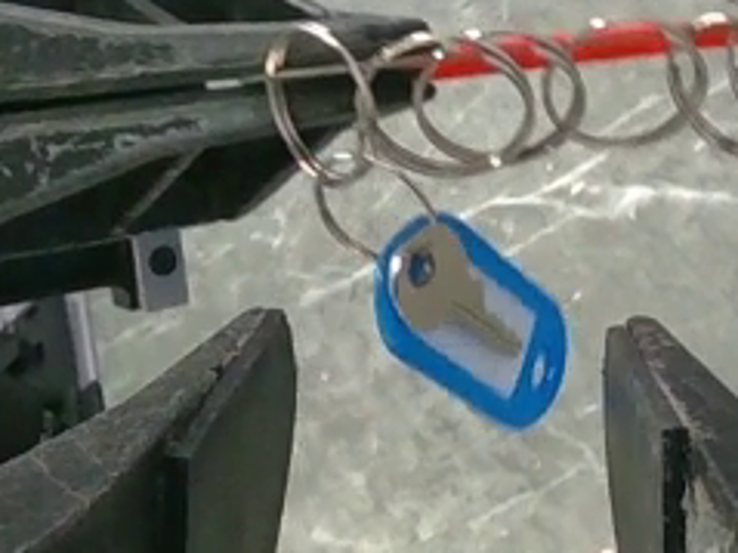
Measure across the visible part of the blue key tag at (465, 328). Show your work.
Actual size ≈ 1.9 cm
Edge pixels: (425, 375), (517, 270)
Size in the image = sqrt((517 - 425)^2 + (375 - 270)^2) = 140 px
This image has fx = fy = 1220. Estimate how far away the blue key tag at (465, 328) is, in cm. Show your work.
Depth = focal length * actual size / size in the image = 1220 * 1.9 / 140 = 16.6 cm
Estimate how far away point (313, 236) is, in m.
0.556
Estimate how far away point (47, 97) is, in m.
0.179
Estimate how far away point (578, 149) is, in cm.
48.2
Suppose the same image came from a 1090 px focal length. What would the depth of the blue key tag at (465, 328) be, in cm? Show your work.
Depth = focal length * actual size / size in the image = 1090 * 1.9 / 140 = 14.8 cm
